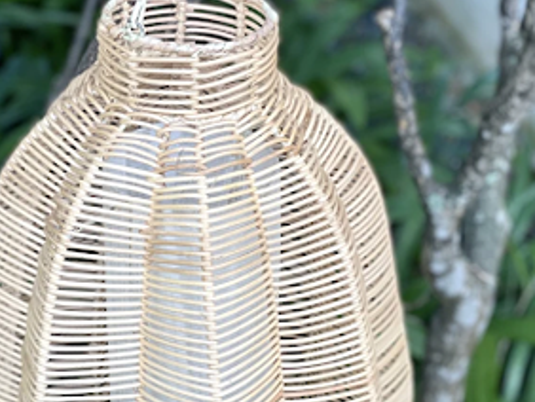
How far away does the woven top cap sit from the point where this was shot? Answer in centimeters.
92.8

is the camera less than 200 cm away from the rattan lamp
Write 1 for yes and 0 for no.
1

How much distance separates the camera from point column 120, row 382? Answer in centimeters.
100.8

